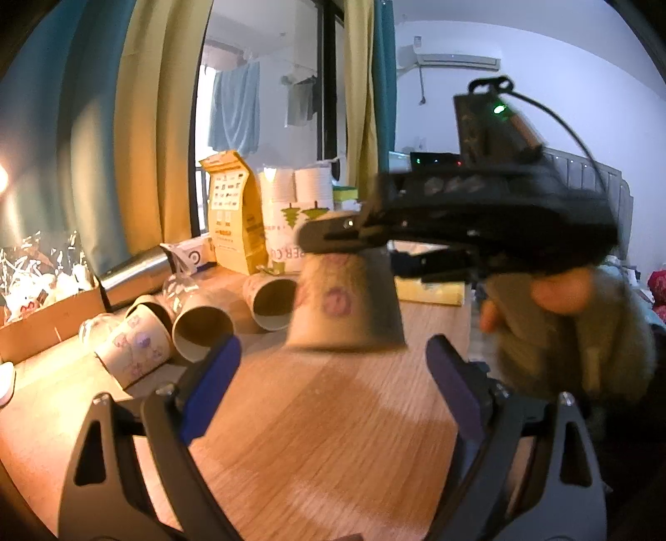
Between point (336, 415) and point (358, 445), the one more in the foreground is point (358, 445).
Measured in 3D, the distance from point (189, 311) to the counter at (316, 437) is 18.9 cm.
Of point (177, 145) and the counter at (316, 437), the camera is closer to the counter at (316, 437).
